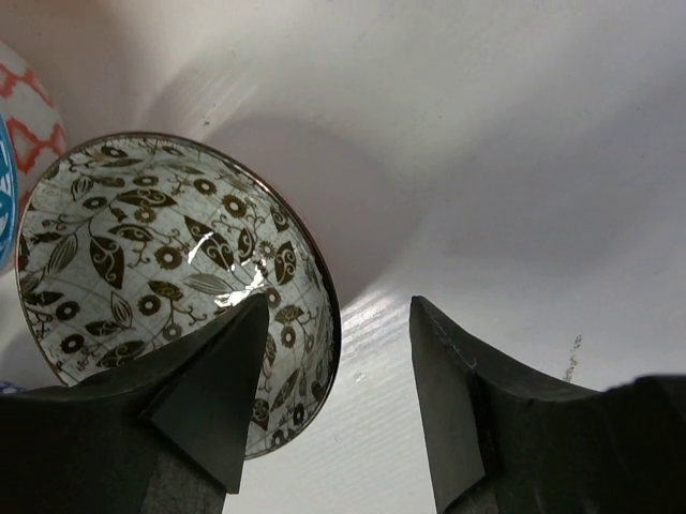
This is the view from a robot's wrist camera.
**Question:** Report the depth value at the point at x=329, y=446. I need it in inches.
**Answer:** 8.3 in or so.

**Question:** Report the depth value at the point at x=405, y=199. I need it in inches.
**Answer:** 6.6 in or so.

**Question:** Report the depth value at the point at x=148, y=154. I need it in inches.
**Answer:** 5.2 in or so.

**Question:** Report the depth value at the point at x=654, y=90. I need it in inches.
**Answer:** 5.5 in or so.

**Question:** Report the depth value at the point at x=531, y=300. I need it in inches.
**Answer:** 6.6 in or so.

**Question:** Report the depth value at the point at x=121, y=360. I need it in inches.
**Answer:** 6.8 in or so.

